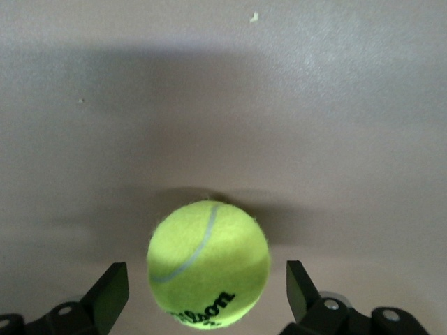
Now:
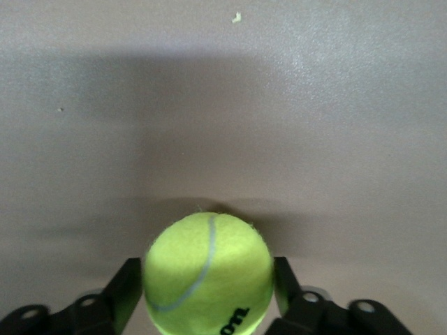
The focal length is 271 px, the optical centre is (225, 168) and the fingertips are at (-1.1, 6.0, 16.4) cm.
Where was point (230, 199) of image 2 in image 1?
[234, 189]
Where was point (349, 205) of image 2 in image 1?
[352, 198]
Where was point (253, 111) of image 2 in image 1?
[266, 106]
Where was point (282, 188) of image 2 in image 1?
[290, 180]
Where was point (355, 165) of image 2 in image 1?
[359, 160]
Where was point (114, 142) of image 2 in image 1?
[132, 133]
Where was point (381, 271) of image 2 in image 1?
[381, 260]
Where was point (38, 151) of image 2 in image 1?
[58, 140]
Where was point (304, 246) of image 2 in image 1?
[307, 236]
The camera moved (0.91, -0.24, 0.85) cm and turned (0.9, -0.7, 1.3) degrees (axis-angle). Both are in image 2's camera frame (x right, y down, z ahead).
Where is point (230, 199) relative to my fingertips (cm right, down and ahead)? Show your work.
In image 1: (234, 189)
Lens distortion: small
With the camera's turn undone = (234, 189) rotated by (-0.9, 0.7, -1.3) degrees = (238, 193)
Shift in x = 238 - 230 = 8 px, too small to triangulate
Depth ~ 16.3 cm
Right of the camera = (x - centre x) * depth / focal length = (230 - 225) * 16.3 / 271 = 0.3 cm
Down from the camera = (y - centre y) * depth / focal length = (199 - 168) * 16.3 / 271 = 1.9 cm
From the fingertips = (right, down, depth) - fingertips = (0.3, 1.9, 16.3) - (-1.1, 6.0, 16.4) = (1.4, -4.1, -0.1) cm
Between the fingers? no
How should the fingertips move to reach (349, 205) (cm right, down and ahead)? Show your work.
In image 1: (352, 198)
Lens distortion: small
With the camera's turn undone = (352, 198) rotated by (-0.9, 0.7, -1.3) degrees = (357, 200)
Shift in x = 357 - 349 = 8 px, too small to triangulate
Depth ~ 16.2 cm
Right of the camera = (x - centre x) * depth / focal length = (349 - 225) * 16.2 / 271 = 7.4 cm
Down from the camera = (y - centre y) * depth / focal length = (205 - 168) * 16.2 / 271 = 2.2 cm
From the fingertips = (right, down, depth) - fingertips = (7.4, 2.2, 16.2) - (-1.1, 6.0, 16.4) = (8.5, -3.8, -0.2) cm
Between the fingers? no
